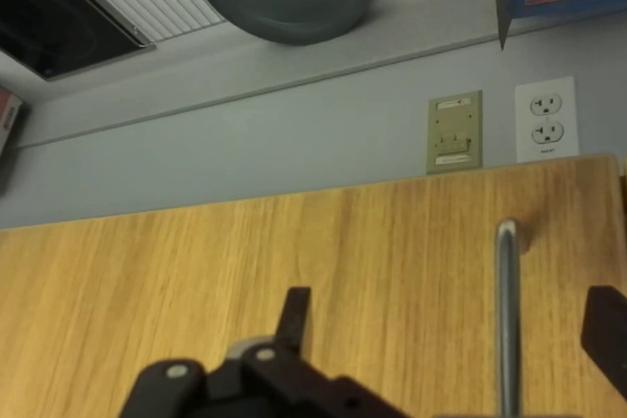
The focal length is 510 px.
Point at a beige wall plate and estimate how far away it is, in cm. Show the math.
Position in the image: (456, 110)
Opposite edges: (428, 132), (481, 132)
Span in pixels = 481 - 428 = 53 px
Actual span ~ 7.0 cm
Depth = focal length * actual span / span in pixels = 510 * 7.0 / 53 = 67.4 cm
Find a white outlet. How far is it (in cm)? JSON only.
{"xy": [548, 141], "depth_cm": 61.2}
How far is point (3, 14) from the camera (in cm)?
90.2
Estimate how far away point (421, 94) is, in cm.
72.4
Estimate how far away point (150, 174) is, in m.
0.921
